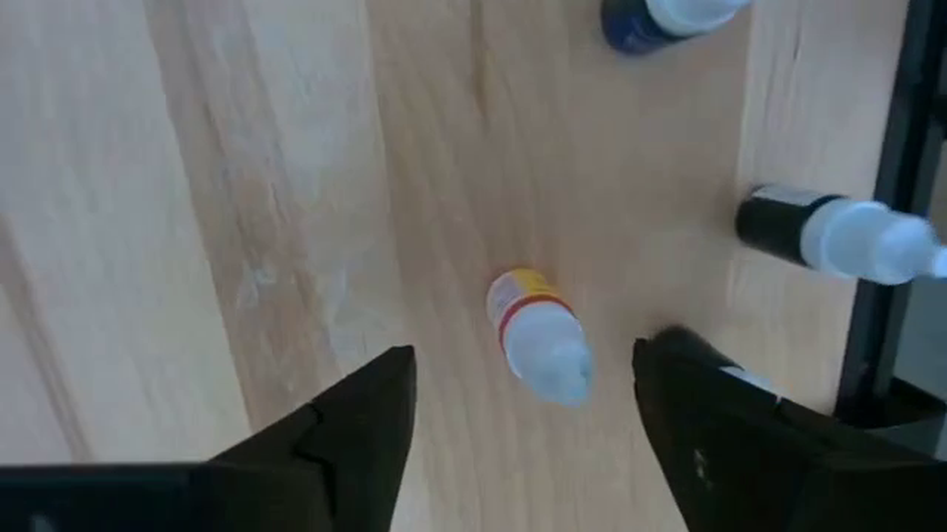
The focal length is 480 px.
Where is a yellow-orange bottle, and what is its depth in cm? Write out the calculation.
Pixel: (536, 339)
Opposite edges: (505, 354), (579, 322)
Size in the image = √((579 - 505)² + (354 - 322)²) = 81 px
True size ≈ 1.7 cm
Distance = focal length × true size / size in the image = 480 × 1.7 / 81 = 10.1 cm
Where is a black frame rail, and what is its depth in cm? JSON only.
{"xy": [888, 176], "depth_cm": 13.7}
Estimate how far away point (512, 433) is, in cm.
14.5
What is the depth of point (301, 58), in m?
0.106
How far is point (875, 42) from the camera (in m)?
0.123
